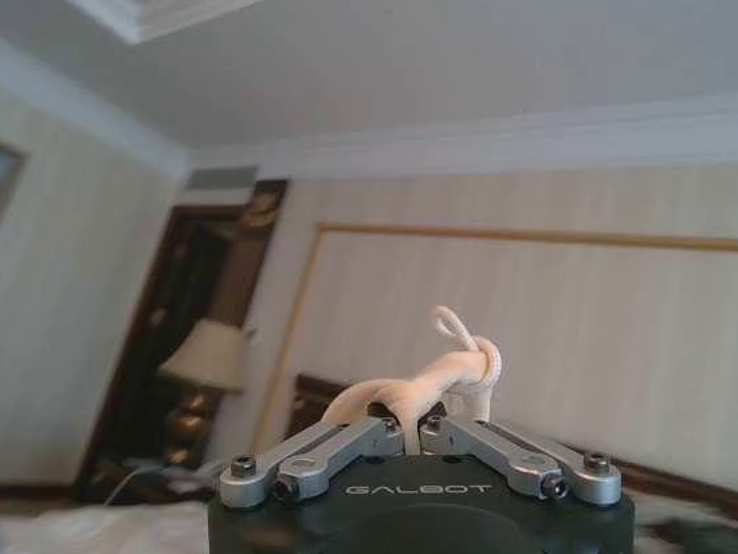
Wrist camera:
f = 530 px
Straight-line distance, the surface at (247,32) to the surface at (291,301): 1.30 m.
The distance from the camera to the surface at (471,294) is 2.24 m.
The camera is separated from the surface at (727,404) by 1.61 m.
